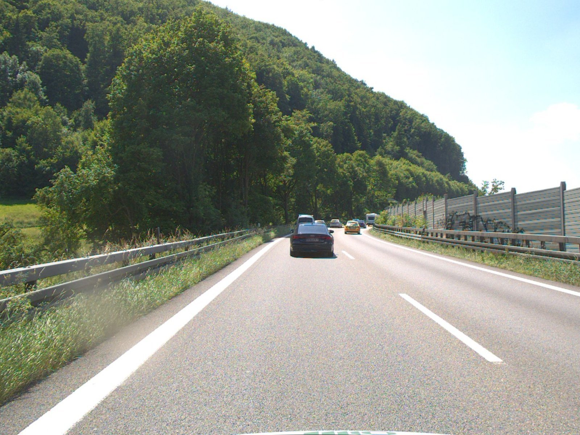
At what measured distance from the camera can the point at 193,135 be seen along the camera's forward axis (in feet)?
150

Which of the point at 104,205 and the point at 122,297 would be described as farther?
the point at 104,205

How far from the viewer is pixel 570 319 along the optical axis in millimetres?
9157

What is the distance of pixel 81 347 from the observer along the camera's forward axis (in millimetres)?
6732

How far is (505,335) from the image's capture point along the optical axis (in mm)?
7890

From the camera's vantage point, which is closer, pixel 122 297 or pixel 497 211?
pixel 122 297

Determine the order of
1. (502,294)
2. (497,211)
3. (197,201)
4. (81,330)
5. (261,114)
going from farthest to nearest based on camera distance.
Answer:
(261,114) → (197,201) → (497,211) → (502,294) → (81,330)

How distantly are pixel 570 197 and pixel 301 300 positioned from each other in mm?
19957

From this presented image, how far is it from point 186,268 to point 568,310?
792cm

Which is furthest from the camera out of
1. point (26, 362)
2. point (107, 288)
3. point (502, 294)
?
point (502, 294)

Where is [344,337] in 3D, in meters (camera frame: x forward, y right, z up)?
(7.69, 0.72, -1.51)

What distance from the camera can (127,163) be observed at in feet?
138

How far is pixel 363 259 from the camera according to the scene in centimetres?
2348

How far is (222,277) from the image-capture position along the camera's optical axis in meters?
15.7

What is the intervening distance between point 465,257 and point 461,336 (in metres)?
17.9

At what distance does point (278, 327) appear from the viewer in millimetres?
8383

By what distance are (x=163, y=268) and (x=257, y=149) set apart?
161ft

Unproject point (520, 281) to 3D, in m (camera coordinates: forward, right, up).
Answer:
(15.16, 6.08, -1.61)

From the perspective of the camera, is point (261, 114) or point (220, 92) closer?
point (220, 92)

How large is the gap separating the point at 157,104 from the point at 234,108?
828 cm

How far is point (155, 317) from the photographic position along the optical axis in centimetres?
914

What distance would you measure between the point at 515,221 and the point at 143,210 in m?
27.5

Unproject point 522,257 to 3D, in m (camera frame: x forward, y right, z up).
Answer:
(18.11, 7.34, -1.20)
